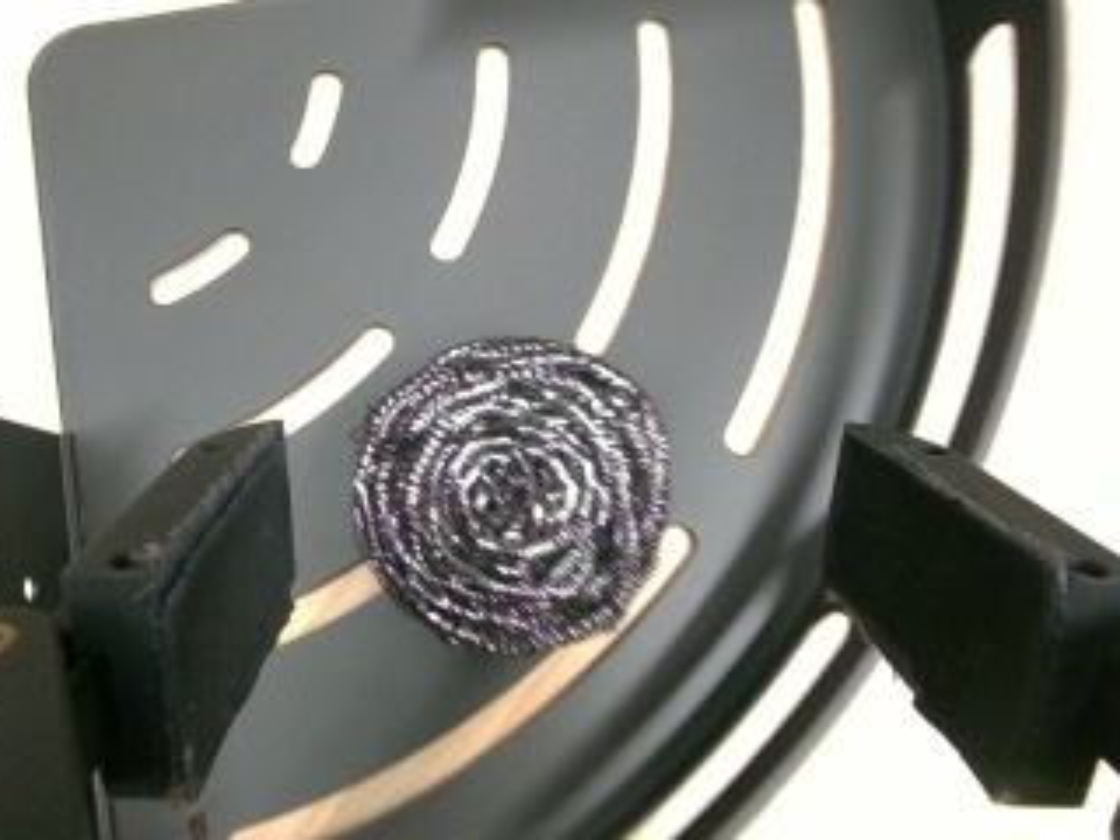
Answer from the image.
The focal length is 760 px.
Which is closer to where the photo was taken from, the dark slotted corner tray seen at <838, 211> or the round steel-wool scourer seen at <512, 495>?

The round steel-wool scourer is nearer.

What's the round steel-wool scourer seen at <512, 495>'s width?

Looks like 5.5cm.

